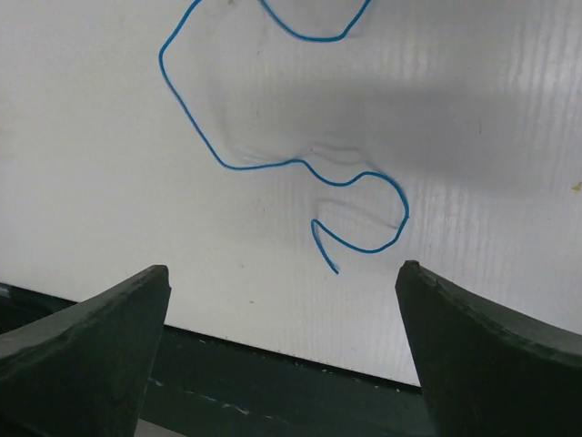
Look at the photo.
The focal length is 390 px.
> Camera-wise, point [60, 356] or point [438, 130], which is closer?
point [60, 356]
> Camera-wise, point [47, 365] or point [322, 179], which is closer?
point [47, 365]
> Camera-wise, point [349, 66] or point [516, 349], which is closer?
point [516, 349]
> Let me know the depth of point [151, 218]. Measure in meters. Number only.
0.289
> How far off is point [438, 130] from point [151, 218], in meters? Number only.
0.205
> How long would a straight line from point [322, 179] to point [47, 365] be, in meters? Number only.
0.177
